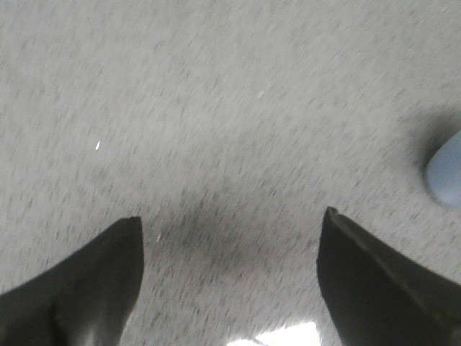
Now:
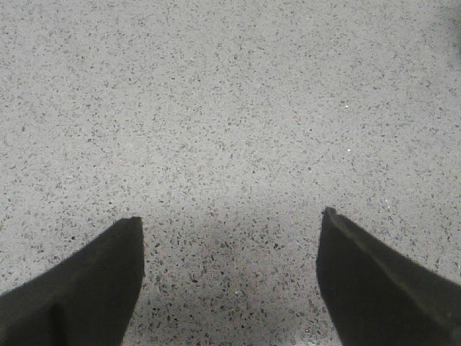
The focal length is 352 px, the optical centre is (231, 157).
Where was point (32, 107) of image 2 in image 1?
hidden
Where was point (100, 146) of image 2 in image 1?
hidden
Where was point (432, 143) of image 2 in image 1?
hidden
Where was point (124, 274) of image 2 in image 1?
on the gripper
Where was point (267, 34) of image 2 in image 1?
[230, 173]
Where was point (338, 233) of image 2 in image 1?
on the gripper
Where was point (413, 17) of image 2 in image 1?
[374, 135]
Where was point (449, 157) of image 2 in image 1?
hidden
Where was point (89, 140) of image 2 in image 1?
hidden
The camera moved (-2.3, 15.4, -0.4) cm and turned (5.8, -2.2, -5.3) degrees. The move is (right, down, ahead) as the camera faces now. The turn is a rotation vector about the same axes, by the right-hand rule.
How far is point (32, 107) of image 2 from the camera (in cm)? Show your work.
Same point in image 1: hidden, so can't triangulate
Estimated depth ≈ 26.9 cm
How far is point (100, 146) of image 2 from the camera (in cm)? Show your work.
Same point in image 1: hidden, so can't triangulate
Estimated depth ≈ 25.9 cm
